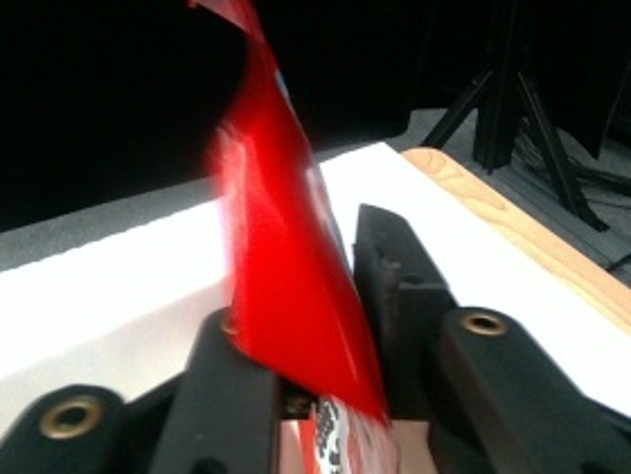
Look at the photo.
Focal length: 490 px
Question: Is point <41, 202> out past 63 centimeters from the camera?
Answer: yes

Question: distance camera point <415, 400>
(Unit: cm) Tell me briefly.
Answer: About 8 centimeters.

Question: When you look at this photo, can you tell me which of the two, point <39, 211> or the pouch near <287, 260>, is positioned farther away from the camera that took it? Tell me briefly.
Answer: point <39, 211>

